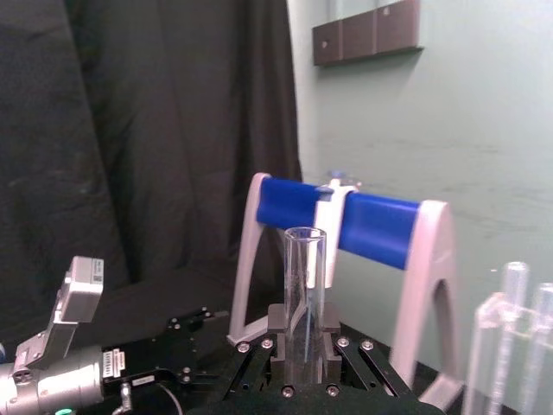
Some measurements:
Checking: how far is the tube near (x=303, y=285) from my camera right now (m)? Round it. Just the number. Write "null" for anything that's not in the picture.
0.14

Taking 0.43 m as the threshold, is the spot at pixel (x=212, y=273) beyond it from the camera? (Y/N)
Y

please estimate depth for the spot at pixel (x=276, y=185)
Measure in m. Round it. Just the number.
0.50

